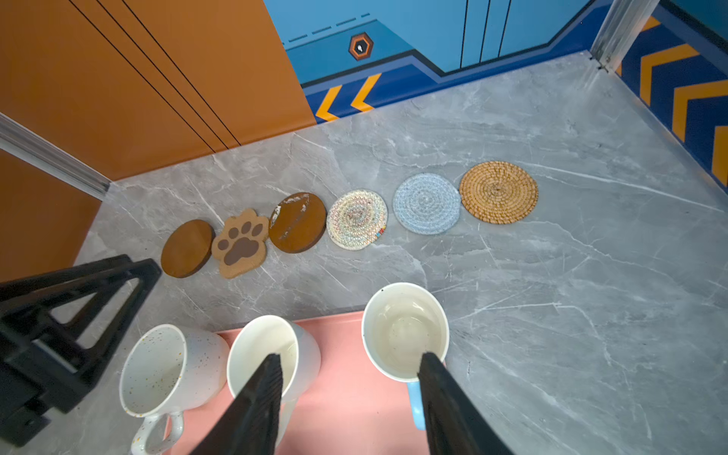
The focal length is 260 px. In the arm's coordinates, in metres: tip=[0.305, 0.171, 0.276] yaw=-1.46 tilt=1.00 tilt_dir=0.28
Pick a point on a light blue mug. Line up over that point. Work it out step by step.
Light blue mug: at (405, 329)
Going straight down, the gripper lands at: (400, 369)
Offset right in the picture ≈ 0.002 m
Offset up in the picture ≈ 0.044 m
Picture right, in the arm's axes = (cos(yaw), sin(yaw)) = (cos(-1.46), sin(-1.46)) = (0.111, -0.994)
Picture up, in the arm's axes = (-sin(yaw), cos(yaw)) = (0.994, 0.111)
Move = offset right × picture right + offset up × picture up = 0.002 × (0.111, -0.994) + 0.044 × (0.994, 0.111) = (0.044, 0.003) m
New position = tip + move = (0.305, 0.171) + (0.044, 0.003) = (0.349, 0.174) m
Length of the move = √(0.044² + 0.003²) = 0.044 m
Lined up before moving (within 0.02 m)? 0.044 ≥ 0.02, so no
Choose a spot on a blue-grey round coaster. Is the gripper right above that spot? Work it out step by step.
Blue-grey round coaster: at (425, 203)
Going straight down, the gripper lands at: (400, 369)
Offset right in the picture ≈ 0.053 m
Offset up in the picture ≈ 0.220 m
Picture right, in the arm's axes = (cos(yaw), sin(yaw)) = (cos(-1.46), sin(-1.46)) = (0.111, -0.994)
Picture up, in the arm's axes = (-sin(yaw), cos(yaw)) = (0.994, 0.111)
Move = offset right × picture right + offset up × picture up = 0.053 × (0.111, -0.994) + 0.220 × (0.994, 0.111) = (0.225, -0.028) m
New position = tip + move = (0.305, 0.171) + (0.225, -0.028) = (0.530, 0.143) m
Length of the move = √(0.225² + (-0.028)²) = 0.227 m
Lined up (within 0.02 m)? 0.227 ≥ 0.02, so no
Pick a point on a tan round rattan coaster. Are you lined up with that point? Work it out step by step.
Tan round rattan coaster: at (499, 190)
Going straight down, the gripper lands at: (400, 369)
Offset right in the picture ≈ 0.163 m
Offset up in the picture ≈ 0.224 m
Picture right, in the arm's axes = (cos(yaw), sin(yaw)) = (cos(-1.46), sin(-1.46)) = (0.111, -0.994)
Picture up, in the arm's axes = (-sin(yaw), cos(yaw)) = (0.994, 0.111)
Move = offset right × picture right + offset up × picture up = 0.163 × (0.111, -0.994) + 0.224 × (0.994, 0.111) = (0.241, -0.137) m
New position = tip + move = (0.305, 0.171) + (0.241, -0.137) = (0.546, 0.034) m
Length of the move = √(0.241² + (-0.137)²) = 0.277 m
Lined up (within 0.02 m)? 0.277 ≥ 0.02, so no
